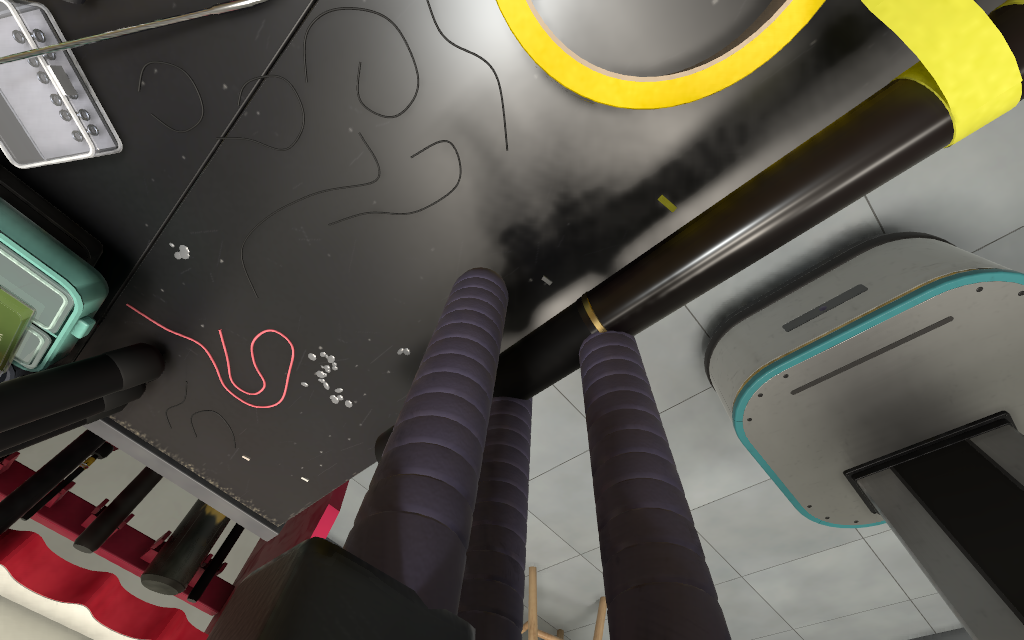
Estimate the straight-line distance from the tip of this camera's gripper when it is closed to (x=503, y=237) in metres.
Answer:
0.037

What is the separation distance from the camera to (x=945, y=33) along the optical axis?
8.1 centimetres

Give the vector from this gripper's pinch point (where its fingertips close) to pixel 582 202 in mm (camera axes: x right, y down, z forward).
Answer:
(18, -44, 3)

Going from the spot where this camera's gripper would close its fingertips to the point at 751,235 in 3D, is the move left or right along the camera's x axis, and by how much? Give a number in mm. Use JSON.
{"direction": "right", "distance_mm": 51}

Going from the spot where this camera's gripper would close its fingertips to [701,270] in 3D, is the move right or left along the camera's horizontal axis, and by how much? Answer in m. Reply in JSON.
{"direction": "right", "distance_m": 0.041}

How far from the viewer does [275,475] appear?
0.764 ft

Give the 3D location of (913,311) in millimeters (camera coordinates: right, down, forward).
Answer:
(624, -13, 654)

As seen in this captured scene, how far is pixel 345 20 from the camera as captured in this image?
125 millimetres

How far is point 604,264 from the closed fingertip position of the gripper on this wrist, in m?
0.039

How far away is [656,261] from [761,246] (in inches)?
0.96

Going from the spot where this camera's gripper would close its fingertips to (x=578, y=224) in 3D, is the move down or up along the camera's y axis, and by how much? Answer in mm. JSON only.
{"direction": "up", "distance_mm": 37}

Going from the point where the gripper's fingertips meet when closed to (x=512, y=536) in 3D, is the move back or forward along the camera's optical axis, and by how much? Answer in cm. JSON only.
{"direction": "back", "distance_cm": 4.5}

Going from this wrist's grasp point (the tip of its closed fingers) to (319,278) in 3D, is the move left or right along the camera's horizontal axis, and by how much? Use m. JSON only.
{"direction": "left", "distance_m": 0.084}

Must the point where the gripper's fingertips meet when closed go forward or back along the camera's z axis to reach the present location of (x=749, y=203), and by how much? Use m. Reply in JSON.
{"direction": "back", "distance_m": 0.040}

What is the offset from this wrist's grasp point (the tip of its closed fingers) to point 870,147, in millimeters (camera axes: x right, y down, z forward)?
(70, -41, -51)

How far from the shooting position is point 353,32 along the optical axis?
12.7cm

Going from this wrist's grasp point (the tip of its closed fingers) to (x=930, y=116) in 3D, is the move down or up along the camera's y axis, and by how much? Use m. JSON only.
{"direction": "up", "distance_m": 0.045}

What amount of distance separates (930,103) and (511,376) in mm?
114

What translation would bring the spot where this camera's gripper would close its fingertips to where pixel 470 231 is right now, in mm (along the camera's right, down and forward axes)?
(-22, -36, 12)
